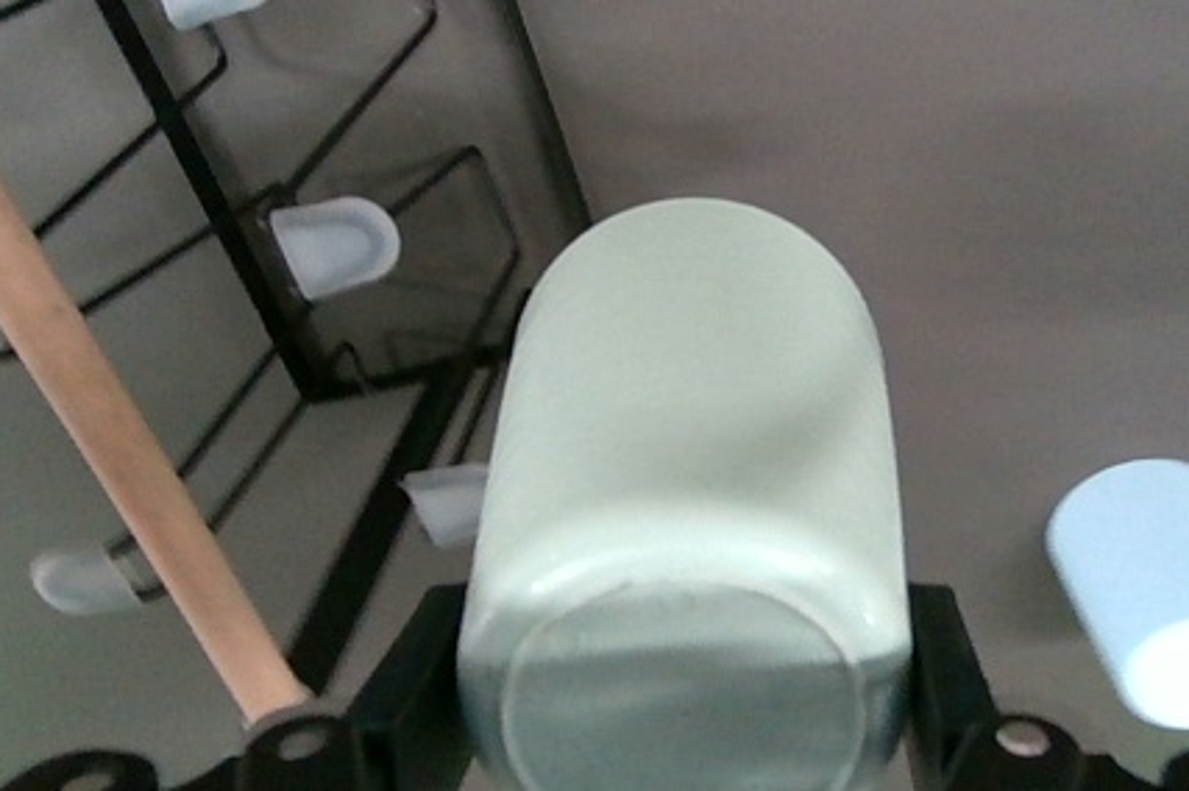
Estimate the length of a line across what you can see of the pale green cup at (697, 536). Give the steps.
Real size ~ 5.7 cm
Endpoints: (479, 506), (903, 566)
Size in pixels = sqrt((903 - 479)**2 + (566 - 506)**2) = 428 px
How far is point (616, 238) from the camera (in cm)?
19.0
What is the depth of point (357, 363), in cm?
42.3
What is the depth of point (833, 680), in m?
0.129
